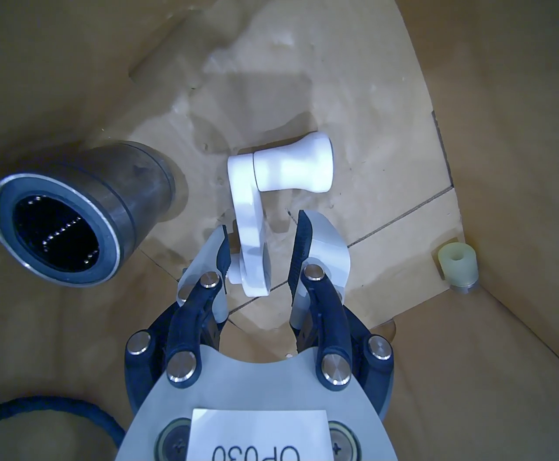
[request] Getting the white crank handle to the hollow bore means moving it which way on screen, right or left?
[reply] Left
[request] Looking through the camera, how would the small yellowish cap at x=457, y=262 have to move, left/right, up/down and forward/back, to end up at the hollow bore at x=84, y=208?
[reply] 22.6 cm to the left, then 3.5 cm up, then 8.5 cm back
[request] I need to know whether the small yellowish cap at x=457, y=262 is narrow enough for fingers that open to 4.3 cm. Is it?
[reply] Yes
[request] compared to the hollow bore, is the white crank handle farther from or closer to the camera?
[reply] Farther
[request] quick one: in the image, would the white crank handle go down or up to get to the small yellowish cap at x=457, y=262?
[reply] Down
